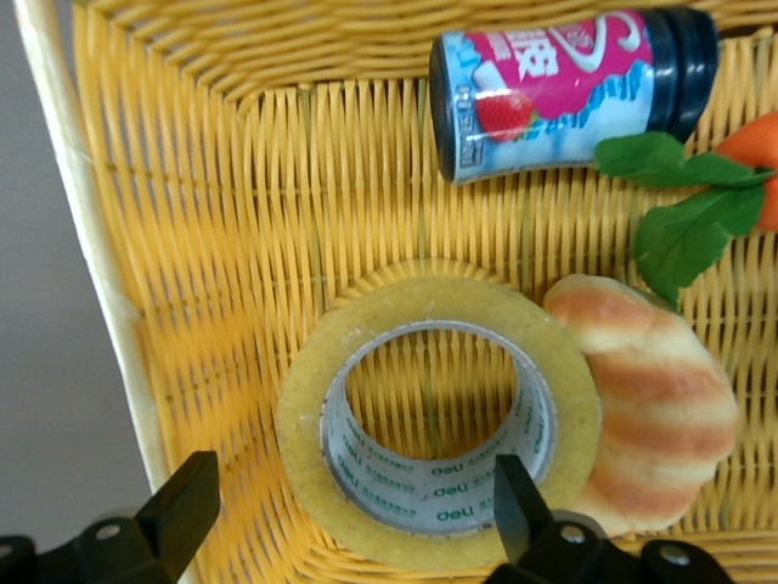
straight-line distance the small bottle @ (559,85) to the croissant toy @ (644,389) ... 4 in.
physical length of the small bottle @ (559,85) ... 3 in.
